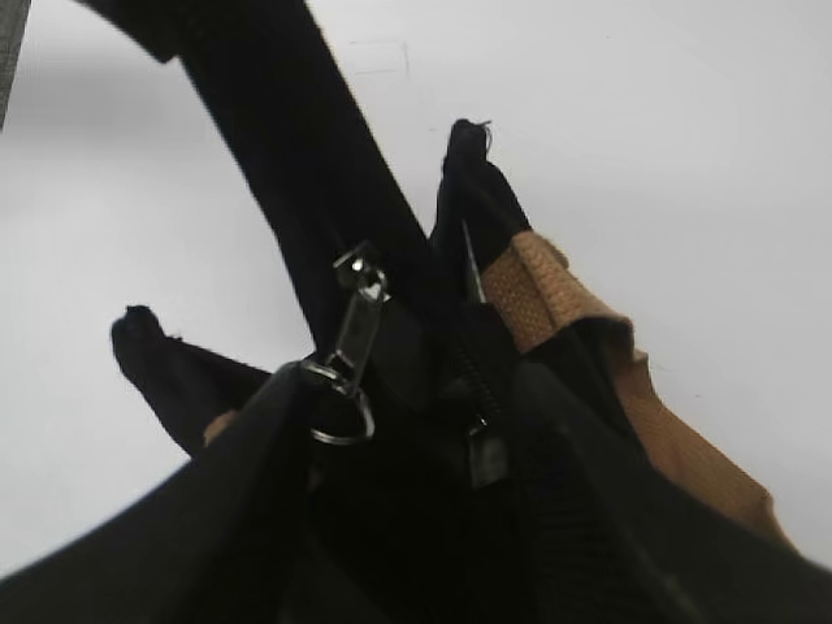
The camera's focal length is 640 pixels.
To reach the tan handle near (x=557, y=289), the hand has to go right.
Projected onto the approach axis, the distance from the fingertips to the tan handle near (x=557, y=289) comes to 2.5 cm.
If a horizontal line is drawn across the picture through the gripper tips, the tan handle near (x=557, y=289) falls above it.
